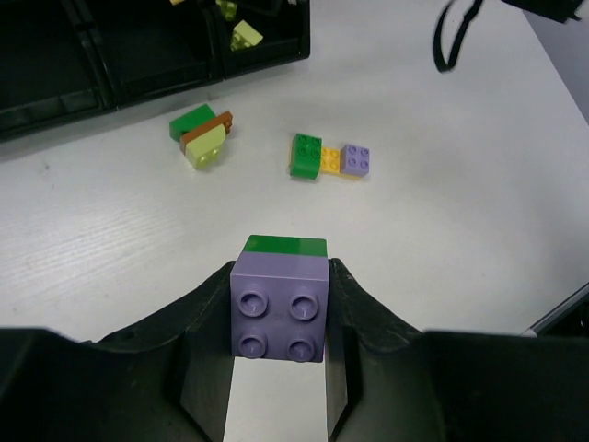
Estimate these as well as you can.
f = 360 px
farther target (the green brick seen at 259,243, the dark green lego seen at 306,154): The dark green lego
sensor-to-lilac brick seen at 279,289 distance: 11.3 cm
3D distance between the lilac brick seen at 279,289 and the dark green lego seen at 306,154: 31.9 cm
